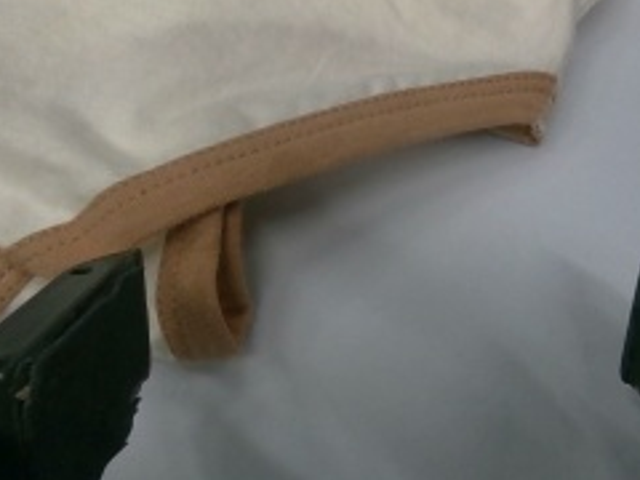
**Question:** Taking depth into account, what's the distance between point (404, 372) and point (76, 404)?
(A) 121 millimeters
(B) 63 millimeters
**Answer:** (B) 63 millimeters

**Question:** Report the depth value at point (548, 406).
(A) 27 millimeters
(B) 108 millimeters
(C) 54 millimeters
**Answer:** (B) 108 millimeters

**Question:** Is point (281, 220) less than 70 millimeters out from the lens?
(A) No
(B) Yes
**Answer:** (A) No

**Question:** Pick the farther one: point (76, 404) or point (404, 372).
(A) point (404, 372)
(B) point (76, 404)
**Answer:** (A) point (404, 372)

